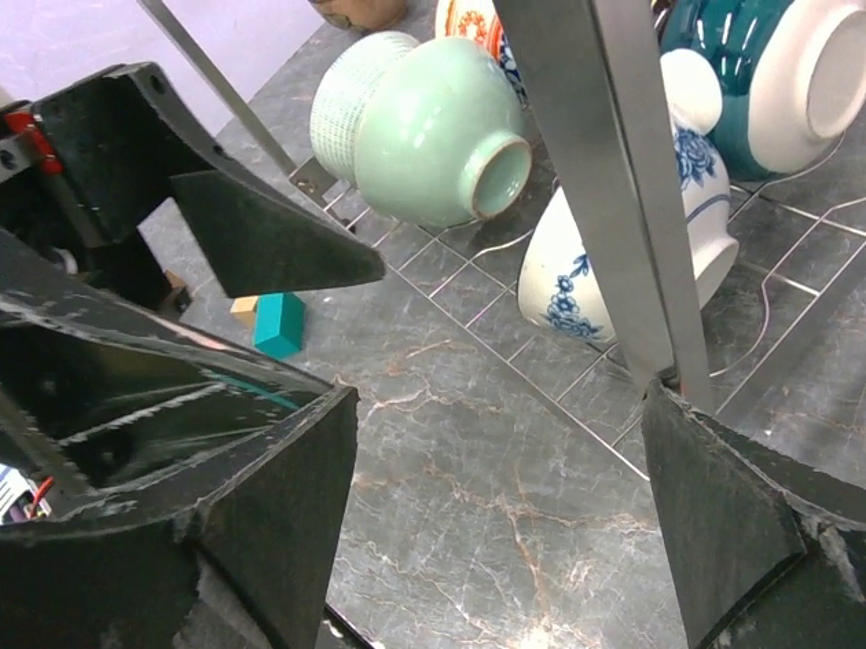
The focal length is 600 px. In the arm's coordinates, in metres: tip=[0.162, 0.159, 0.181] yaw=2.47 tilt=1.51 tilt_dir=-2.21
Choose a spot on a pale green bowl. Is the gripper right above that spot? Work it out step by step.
Pale green bowl: at (428, 131)
Where the gripper would land: (639, 562)
Gap right in the picture ≈ -0.063 m
Gap up in the picture ≈ 0.200 m
Picture right, in the arm's axes = (cos(yaw), sin(yaw)) = (cos(2.47), sin(2.47)) = (-0.783, 0.622)
Picture up, in the arm's axes = (-sin(yaw), cos(yaw)) = (-0.622, -0.783)
Move = gap right × picture right + gap up × picture up = -0.063 × (-0.783, 0.622) + 0.200 × (-0.622, -0.783) = (-0.075, -0.196) m
New position = tip + move = (0.162, 0.159) + (-0.075, -0.196) = (0.087, -0.037) m
Length of the move = √((-0.075)² + (-0.196)²) = 0.210 m
Lined up (within 0.02 m)? 0.210 ≥ 0.02, so no
